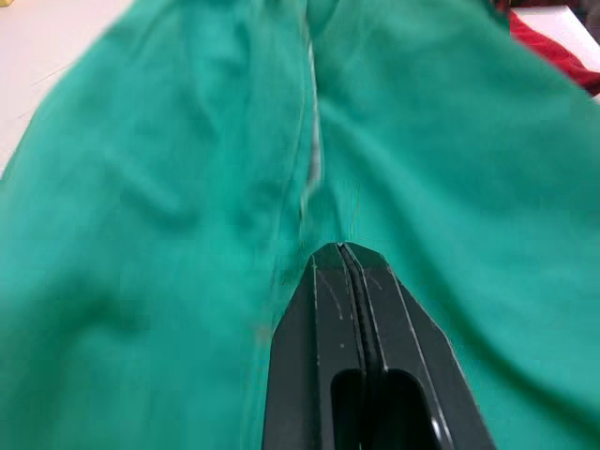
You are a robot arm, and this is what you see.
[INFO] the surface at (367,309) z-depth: 0.07 meters
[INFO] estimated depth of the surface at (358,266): 0.08 meters
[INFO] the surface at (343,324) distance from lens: 0.06 meters
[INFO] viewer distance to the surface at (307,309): 0.07 meters
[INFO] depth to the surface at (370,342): 0.06 meters
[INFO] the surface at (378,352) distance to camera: 0.06 meters
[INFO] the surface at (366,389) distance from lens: 0.06 meters
